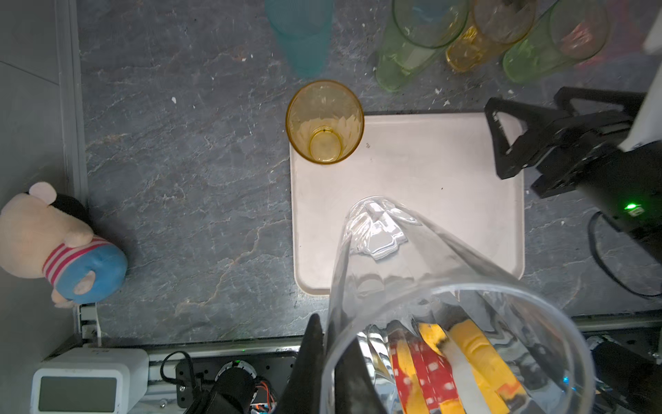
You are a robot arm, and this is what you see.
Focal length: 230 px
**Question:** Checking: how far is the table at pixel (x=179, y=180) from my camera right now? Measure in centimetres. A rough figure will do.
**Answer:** 38 cm

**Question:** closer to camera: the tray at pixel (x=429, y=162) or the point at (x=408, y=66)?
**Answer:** The point at (x=408, y=66)

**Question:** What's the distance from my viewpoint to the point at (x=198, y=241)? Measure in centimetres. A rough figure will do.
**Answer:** 39 cm

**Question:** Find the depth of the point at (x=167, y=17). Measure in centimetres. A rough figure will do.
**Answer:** 38 cm

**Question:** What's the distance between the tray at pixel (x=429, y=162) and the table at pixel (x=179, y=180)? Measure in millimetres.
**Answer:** 416 mm

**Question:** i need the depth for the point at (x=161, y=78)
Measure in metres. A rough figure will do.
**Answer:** 0.38 m

